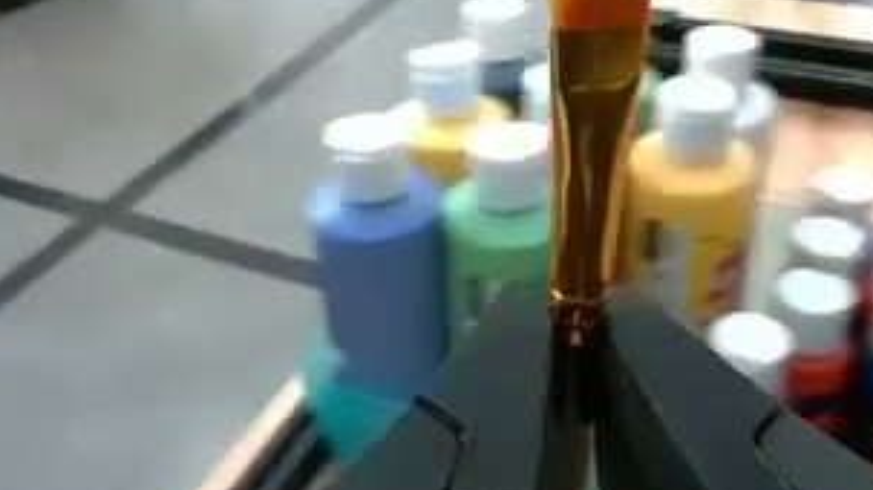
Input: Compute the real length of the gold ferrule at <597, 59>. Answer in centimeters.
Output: 3.0 cm
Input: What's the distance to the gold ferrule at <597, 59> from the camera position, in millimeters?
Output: 93 mm
